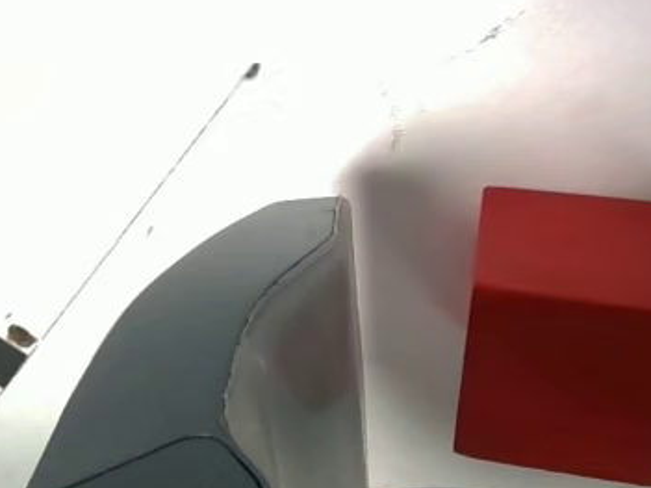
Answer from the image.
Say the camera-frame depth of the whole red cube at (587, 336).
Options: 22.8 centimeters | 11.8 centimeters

11.8 centimeters

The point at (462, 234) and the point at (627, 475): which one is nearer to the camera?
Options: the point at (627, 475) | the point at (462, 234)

the point at (627, 475)

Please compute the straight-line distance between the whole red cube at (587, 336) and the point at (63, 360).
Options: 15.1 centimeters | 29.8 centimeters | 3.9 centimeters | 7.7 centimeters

15.1 centimeters

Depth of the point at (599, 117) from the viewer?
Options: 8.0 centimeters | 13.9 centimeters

13.9 centimeters

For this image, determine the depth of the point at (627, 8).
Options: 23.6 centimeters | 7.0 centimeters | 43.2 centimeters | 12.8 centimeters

12.8 centimeters

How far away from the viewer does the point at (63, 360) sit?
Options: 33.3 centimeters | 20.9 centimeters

20.9 centimeters

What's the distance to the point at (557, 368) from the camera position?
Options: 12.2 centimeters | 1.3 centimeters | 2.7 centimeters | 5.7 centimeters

12.2 centimeters

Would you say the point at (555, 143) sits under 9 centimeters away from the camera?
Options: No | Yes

No

